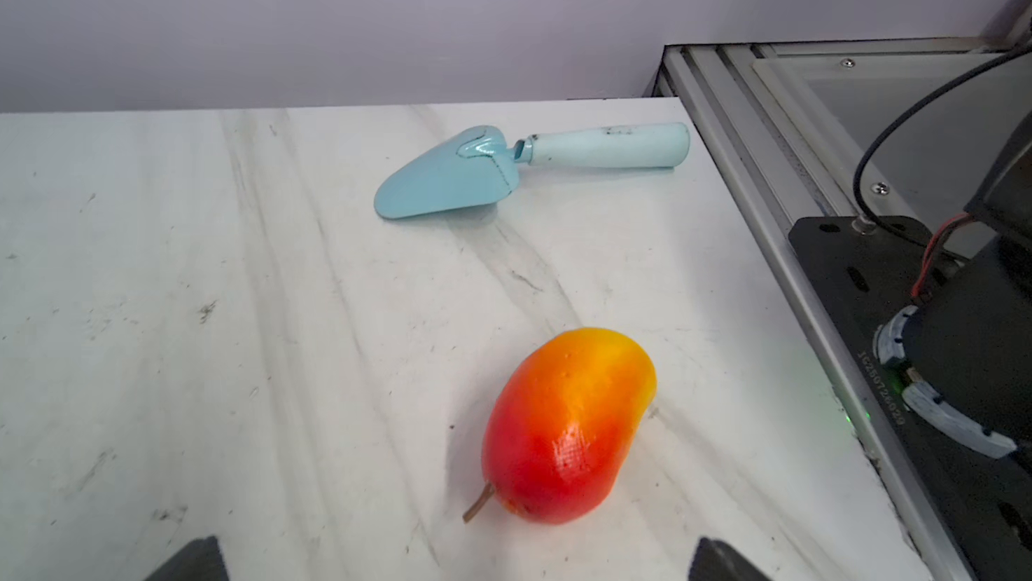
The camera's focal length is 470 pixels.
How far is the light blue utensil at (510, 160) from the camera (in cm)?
29.2
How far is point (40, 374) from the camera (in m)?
0.227
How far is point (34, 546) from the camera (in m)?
0.180
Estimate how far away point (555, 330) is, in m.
0.235
